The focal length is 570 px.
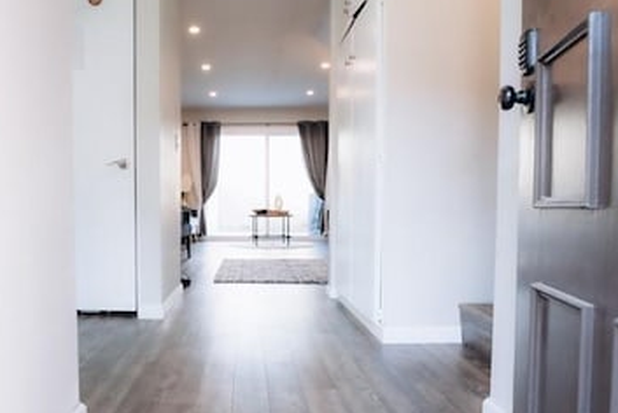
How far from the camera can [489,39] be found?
291cm

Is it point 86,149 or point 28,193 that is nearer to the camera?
point 28,193

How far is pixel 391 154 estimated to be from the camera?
2.84 m

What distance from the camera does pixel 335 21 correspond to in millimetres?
4213

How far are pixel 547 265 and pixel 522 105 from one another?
1.28 feet

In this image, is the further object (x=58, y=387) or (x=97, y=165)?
(x=97, y=165)

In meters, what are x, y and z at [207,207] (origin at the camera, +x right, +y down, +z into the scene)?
(-1.98, 0.02, 10.75)

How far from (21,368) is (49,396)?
21 cm

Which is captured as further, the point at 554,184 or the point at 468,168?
the point at 468,168

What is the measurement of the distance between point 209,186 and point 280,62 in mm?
3730

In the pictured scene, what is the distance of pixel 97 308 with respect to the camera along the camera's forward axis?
10.9 feet

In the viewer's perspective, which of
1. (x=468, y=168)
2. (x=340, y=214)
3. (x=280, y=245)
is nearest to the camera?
(x=468, y=168)

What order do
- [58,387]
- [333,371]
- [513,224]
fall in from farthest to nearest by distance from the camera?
1. [333,371]
2. [513,224]
3. [58,387]

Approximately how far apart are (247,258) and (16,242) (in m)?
6.09

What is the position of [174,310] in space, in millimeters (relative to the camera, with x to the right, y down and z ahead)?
(-876, 675, 3555)

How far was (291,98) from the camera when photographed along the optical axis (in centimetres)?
980

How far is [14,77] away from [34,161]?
0.68 feet

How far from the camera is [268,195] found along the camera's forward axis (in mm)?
10924

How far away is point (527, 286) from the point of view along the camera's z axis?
1241 millimetres

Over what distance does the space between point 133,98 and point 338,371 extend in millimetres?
2025

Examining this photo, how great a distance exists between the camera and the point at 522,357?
128cm

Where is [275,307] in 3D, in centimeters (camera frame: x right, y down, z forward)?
(-24, 68, 381)

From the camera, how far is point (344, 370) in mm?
2348
